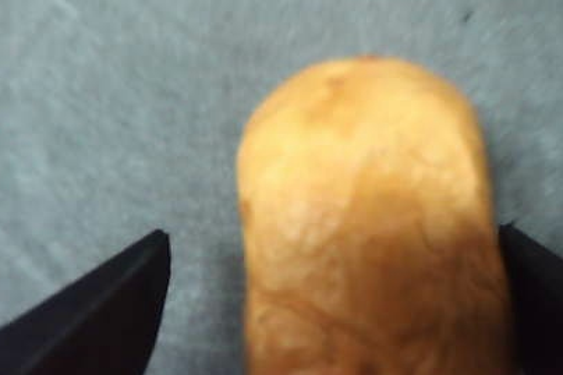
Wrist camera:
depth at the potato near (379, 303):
96 millimeters
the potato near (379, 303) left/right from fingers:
6 millimeters to the right
